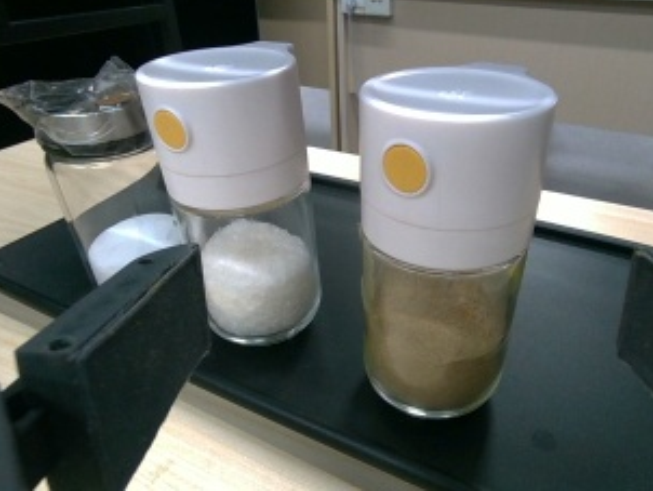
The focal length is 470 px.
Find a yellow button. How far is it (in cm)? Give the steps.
Pixel: (405, 169)
Opposite edges: (405, 146), (405, 193)
Apparent size = 193 − 146 = 47 px
Actual size ≈ 1.4 cm
Depth = focal length × actual size / apparent size = 470 × 1.4 / 47 = 14.0 cm
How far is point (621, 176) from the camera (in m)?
1.931
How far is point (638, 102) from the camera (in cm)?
135.6
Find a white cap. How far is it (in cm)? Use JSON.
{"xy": [455, 120], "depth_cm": 12.3}
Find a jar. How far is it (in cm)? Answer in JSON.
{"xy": [219, 91], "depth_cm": 15.7}
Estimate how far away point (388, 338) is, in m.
0.174
